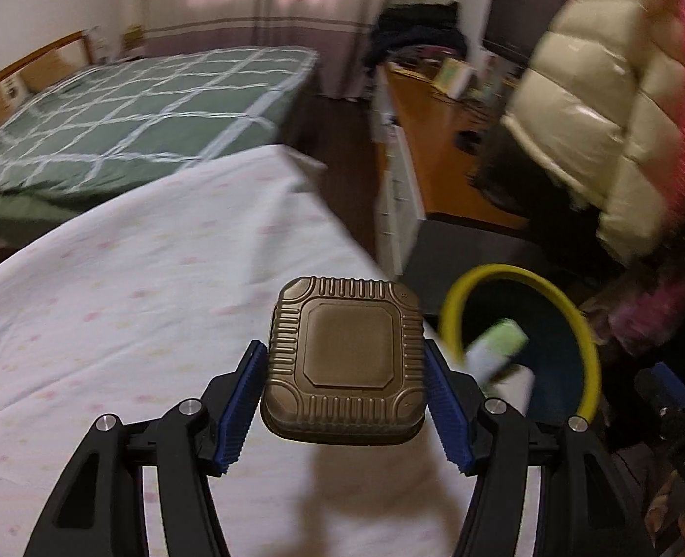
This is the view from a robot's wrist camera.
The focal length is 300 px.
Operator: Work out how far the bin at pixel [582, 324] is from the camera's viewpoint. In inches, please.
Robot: 12.1 in
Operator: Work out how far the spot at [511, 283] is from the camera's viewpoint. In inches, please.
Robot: 14.0 in
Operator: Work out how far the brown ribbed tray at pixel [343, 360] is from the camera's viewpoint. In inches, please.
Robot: 3.7 in
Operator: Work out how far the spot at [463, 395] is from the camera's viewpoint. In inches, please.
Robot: 3.1 in
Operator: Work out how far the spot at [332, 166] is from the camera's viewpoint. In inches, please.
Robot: 70.8 in
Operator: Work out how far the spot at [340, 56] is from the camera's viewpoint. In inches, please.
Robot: 82.8 in
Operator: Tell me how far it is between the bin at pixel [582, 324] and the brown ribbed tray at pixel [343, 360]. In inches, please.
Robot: 15.3 in
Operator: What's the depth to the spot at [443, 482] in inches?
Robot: 6.1 in
